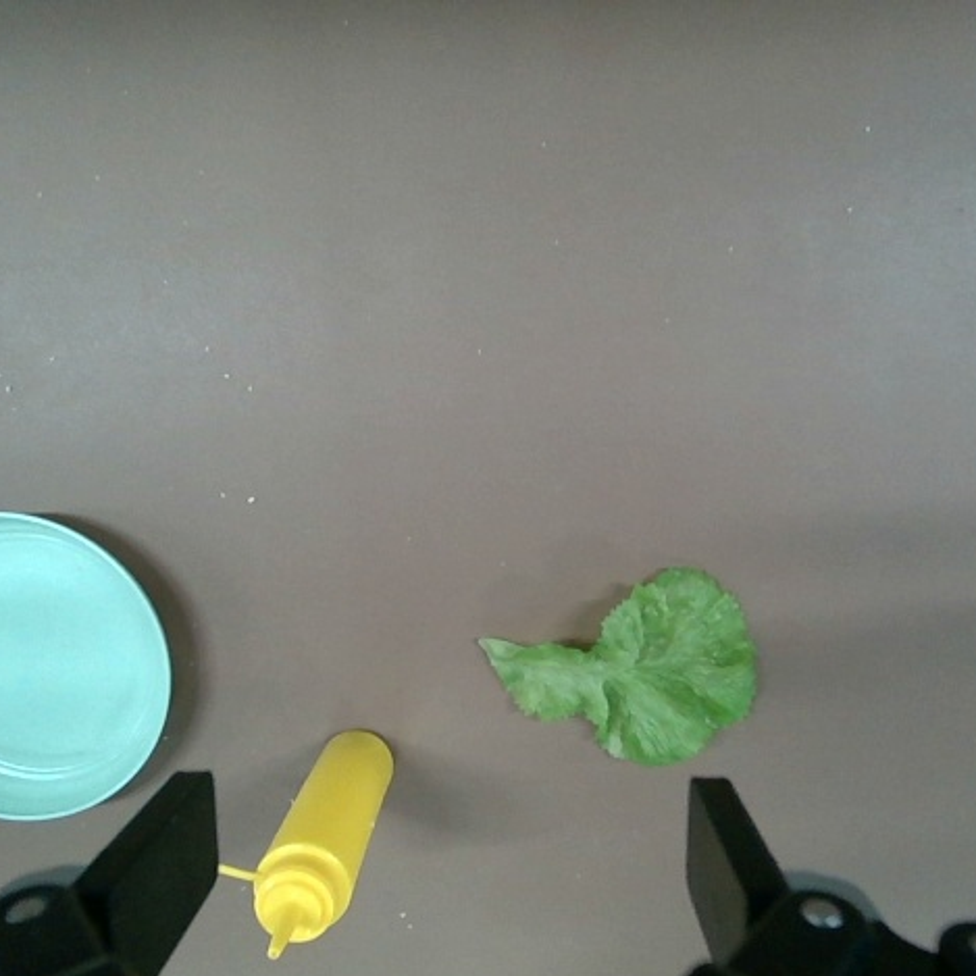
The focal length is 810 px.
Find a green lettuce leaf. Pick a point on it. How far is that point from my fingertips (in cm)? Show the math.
Where the fingertips would meet: at (460, 795), depth ≈ 16.4 cm
Green lettuce leaf: at (644, 666), depth ≈ 50.1 cm
Ahead = object depth - fingertip depth = 50.1 - 16.4 = 33.7 cm
Right of the fingertips ≈ 9.2 cm
Down from the fingertips ≈ 4.3 cm
Straight-line distance = √(ahead² + right² + down²) = √(33.7² + 9.2² + 4.3²) = 35.2 cm
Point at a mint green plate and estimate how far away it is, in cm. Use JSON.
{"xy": [11, 666], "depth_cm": 51.6}
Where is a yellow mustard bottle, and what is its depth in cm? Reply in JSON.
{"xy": [327, 833], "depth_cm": 40.5}
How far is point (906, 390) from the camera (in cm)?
48.6
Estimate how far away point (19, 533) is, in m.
0.497
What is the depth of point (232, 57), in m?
0.467
